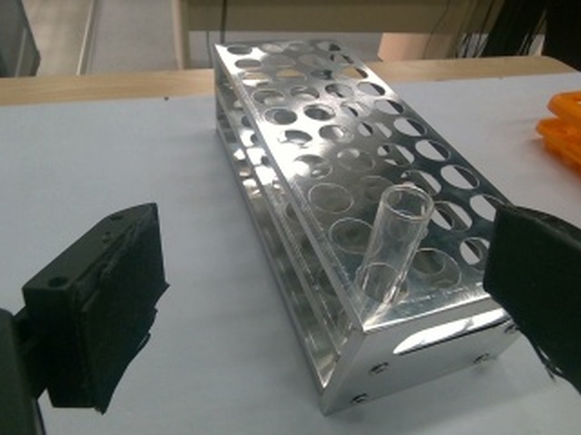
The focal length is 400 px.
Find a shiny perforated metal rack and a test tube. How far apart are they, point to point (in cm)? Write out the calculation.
Shiny perforated metal rack: pixel (327, 140), depth: about 20.6 cm
Test tube: pixel (380, 265), depth: about 13.0 cm
Offset in the image plane: about 5.7 cm
Depth offset = 20.6 - 13.0 = 7.6 cm
Distance = sqrt(offset in the image plane^2 + depth offset^2) = sqrt(5.7^2 + 7.6^2) = 9.5 cm
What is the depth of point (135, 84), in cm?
42.4
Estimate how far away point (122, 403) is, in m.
0.173
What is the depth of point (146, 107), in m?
0.353
